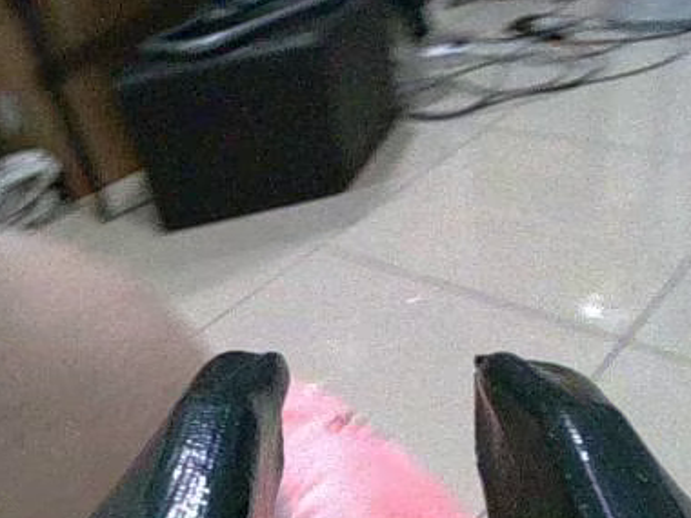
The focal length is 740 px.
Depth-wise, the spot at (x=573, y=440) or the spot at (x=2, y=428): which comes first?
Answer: The spot at (x=573, y=440).
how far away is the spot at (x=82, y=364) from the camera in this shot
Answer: About 42.0 cm.
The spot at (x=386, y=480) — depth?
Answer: About 40.5 cm.
